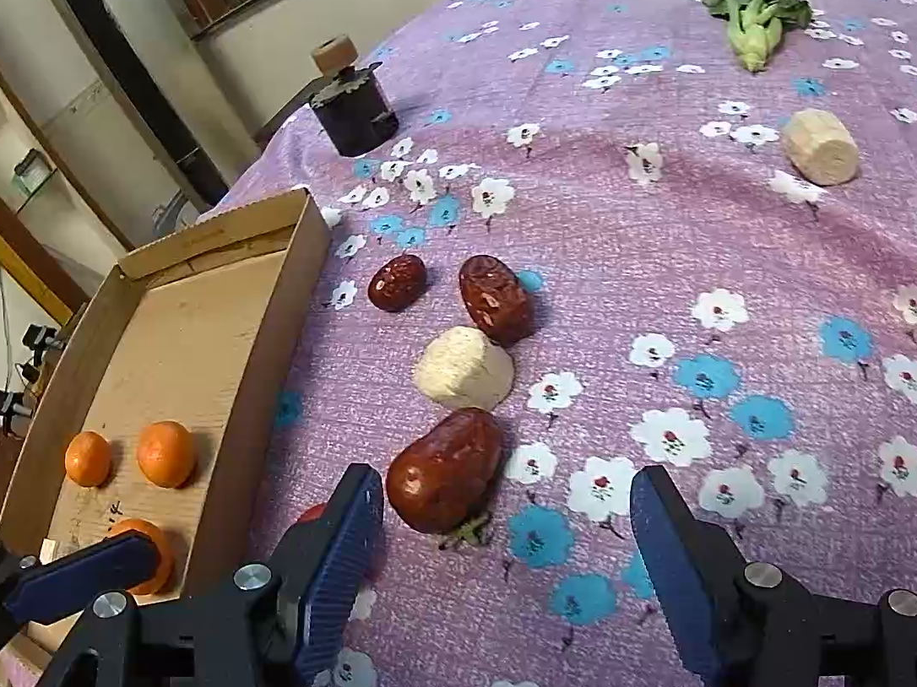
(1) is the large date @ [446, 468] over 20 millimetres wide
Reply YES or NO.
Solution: YES
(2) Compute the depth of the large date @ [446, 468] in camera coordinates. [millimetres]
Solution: 165 millimetres
